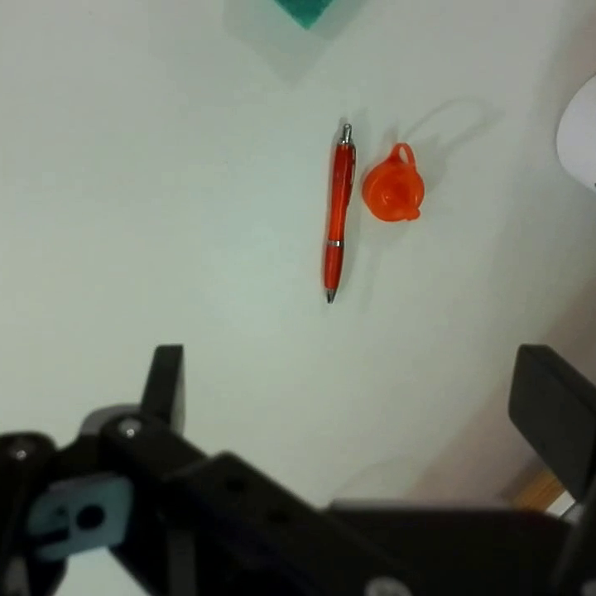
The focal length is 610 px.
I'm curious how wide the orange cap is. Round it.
roughly 0.04 m
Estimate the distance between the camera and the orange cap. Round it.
Its depth is about 0.42 m.
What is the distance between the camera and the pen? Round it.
Somewhere near 0.43 m.
